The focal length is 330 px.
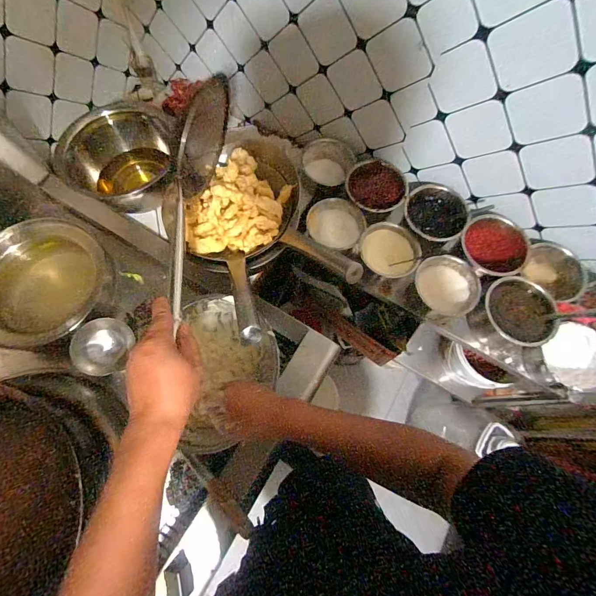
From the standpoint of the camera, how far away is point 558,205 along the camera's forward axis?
0.709 meters

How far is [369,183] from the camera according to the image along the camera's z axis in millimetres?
800

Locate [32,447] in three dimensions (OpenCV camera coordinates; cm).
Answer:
(-48.7, 27.3, 58.9)

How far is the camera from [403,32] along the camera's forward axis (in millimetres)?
567

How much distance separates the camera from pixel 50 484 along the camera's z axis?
1.951 ft

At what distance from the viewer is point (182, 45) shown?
0.823 metres

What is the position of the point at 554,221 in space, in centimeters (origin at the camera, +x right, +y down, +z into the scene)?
(56.1, -16.8, 74.2)

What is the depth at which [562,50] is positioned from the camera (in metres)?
0.483

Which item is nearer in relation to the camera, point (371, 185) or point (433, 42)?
point (433, 42)

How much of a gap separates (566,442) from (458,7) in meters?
1.121

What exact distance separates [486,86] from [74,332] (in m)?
0.912

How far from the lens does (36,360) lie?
0.707 meters

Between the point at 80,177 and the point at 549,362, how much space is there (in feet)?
3.697

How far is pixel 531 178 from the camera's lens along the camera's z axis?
0.654m

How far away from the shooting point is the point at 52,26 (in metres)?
0.716

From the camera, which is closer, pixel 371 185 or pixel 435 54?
pixel 435 54

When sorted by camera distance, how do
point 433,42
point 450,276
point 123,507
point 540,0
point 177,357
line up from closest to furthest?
point 123,507 < point 177,357 < point 540,0 < point 433,42 < point 450,276

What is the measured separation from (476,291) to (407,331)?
0.189 metres

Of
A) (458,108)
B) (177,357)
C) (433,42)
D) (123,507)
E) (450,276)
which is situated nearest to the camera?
(123,507)

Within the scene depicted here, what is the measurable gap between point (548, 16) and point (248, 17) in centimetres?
54.6

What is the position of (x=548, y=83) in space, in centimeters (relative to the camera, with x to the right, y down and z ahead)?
(39.1, -33.7, 52.4)

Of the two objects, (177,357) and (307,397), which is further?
(307,397)

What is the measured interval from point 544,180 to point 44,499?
110.2cm
